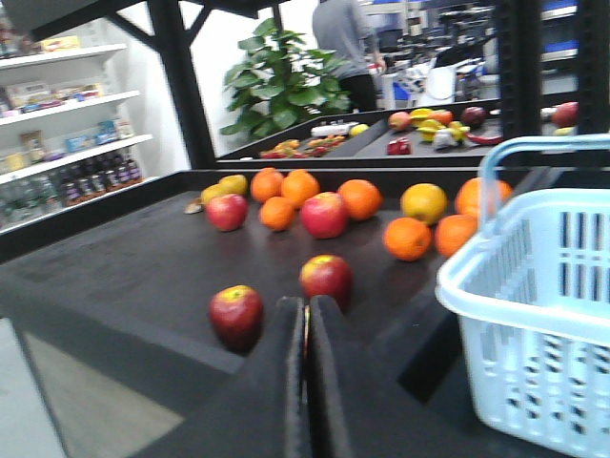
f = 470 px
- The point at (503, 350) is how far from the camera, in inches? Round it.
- The point at (503, 350) sits 15 inches from the camera.
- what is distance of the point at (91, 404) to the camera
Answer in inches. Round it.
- The distance from the camera to the point at (91, 404) is 40 inches.
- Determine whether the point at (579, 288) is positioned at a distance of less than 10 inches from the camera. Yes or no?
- No.
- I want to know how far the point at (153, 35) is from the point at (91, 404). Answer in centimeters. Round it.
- A straight line from the point at (153, 35) to the point at (91, 404) would be 106 centimeters long.
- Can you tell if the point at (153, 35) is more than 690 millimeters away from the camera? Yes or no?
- Yes.
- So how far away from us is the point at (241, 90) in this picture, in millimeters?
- From the lens, the point at (241, 90) is about 3188 millimeters away.
